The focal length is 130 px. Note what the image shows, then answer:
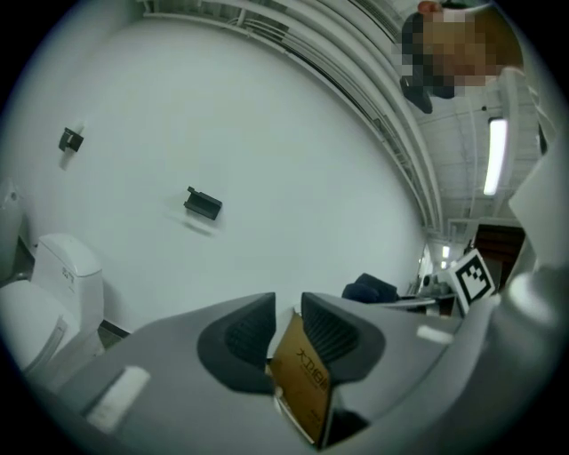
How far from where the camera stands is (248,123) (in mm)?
681

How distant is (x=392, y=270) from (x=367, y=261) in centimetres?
89.3

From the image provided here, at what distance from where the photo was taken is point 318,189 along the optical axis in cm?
92.7

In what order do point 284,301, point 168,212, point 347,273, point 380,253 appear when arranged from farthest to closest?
point 380,253
point 347,273
point 284,301
point 168,212

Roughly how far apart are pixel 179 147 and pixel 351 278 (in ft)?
5.38

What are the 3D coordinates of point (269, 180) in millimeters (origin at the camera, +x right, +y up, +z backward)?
(-103, 274, -771)

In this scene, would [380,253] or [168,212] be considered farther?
[380,253]

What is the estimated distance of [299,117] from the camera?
0.82 metres

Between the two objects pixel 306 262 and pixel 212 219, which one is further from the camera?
pixel 306 262

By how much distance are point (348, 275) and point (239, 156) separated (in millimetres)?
1291

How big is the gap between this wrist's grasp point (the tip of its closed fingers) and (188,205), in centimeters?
64.7

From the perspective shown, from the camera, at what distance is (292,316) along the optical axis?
901 mm

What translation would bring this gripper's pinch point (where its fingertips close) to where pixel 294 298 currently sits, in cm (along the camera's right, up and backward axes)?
(4.7, -47.0, -79.6)

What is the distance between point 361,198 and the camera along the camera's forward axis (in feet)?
3.84

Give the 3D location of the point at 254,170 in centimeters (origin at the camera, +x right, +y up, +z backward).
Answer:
(-18.8, 32.7, -72.8)

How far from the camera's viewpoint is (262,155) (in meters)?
0.74

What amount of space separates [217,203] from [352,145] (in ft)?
4.20

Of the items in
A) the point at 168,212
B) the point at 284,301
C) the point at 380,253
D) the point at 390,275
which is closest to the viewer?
the point at 168,212

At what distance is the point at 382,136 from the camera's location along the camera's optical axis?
1.31m

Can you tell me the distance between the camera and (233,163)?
26.54 inches

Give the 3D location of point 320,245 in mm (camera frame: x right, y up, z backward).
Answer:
(245, -141, -961)

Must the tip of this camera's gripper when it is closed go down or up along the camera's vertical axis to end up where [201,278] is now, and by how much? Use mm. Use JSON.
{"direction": "down", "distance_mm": 237}

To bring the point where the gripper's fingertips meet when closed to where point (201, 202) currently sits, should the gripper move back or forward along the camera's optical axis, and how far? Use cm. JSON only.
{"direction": "forward", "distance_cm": 49.2}

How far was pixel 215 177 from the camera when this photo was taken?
2.112ft

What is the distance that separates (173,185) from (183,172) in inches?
3.24

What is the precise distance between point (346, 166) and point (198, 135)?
1113mm

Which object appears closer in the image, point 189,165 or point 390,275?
point 189,165
